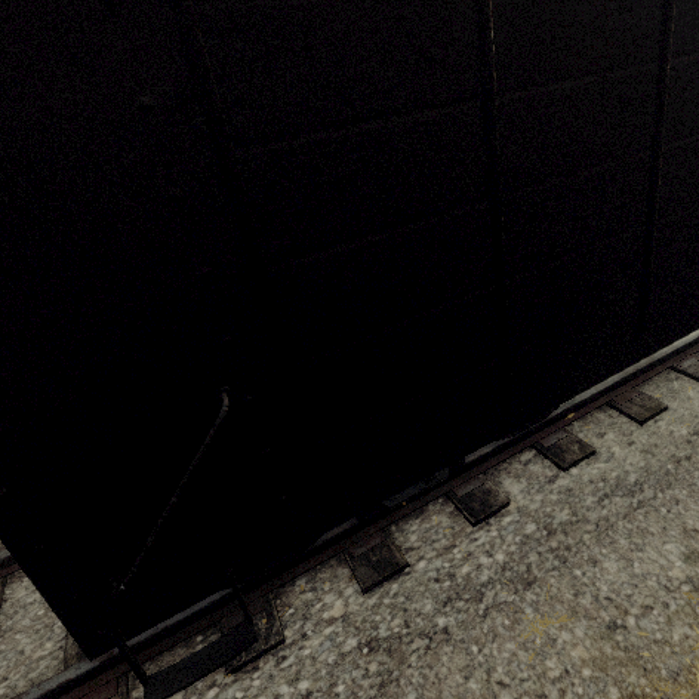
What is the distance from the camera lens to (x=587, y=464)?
14.3 ft

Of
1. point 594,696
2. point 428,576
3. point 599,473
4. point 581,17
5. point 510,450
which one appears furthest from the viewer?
point 510,450

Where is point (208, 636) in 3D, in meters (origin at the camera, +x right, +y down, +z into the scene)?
(-1.02, 2.10, 3.84)

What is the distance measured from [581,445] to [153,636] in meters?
3.86

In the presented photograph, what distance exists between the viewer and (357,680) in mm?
3413

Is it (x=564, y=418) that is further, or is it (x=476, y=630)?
(x=564, y=418)

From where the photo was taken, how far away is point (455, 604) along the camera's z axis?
365 cm

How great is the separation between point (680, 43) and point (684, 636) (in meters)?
3.86

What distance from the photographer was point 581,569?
371cm

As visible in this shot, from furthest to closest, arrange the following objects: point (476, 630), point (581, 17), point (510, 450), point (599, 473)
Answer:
point (510, 450)
point (599, 473)
point (476, 630)
point (581, 17)

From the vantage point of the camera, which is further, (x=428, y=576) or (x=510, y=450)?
(x=510, y=450)

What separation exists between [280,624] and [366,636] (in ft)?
2.11

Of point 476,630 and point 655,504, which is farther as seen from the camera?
point 655,504

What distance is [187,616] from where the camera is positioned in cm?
376

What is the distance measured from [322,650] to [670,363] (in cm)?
461

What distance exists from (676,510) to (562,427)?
45.5 inches

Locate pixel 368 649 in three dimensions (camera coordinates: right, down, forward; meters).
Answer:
(0.16, 2.07, 3.52)

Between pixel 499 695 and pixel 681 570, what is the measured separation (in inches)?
65.2

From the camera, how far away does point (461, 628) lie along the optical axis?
11.7 feet

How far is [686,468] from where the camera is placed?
4.21 m

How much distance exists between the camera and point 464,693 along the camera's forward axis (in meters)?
3.24

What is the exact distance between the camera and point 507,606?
3.62m

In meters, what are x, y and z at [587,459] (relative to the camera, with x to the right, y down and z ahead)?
(2.26, 1.02, 4.39)
